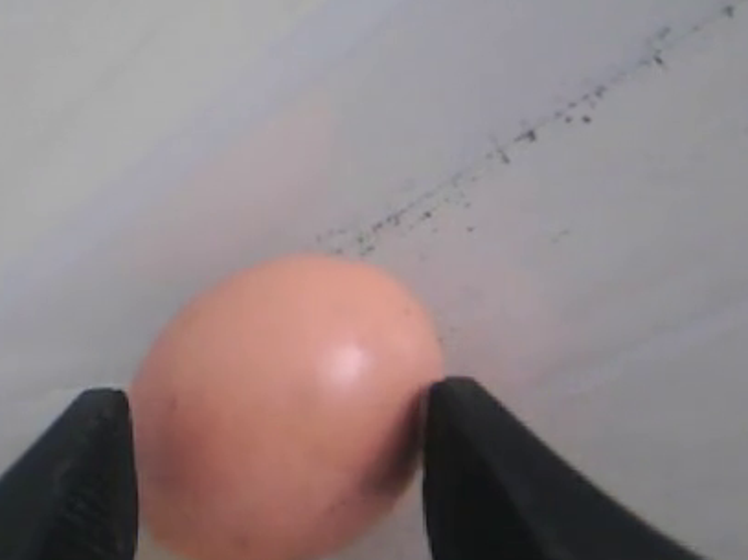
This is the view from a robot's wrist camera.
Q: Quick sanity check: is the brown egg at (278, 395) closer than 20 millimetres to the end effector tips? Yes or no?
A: Yes.
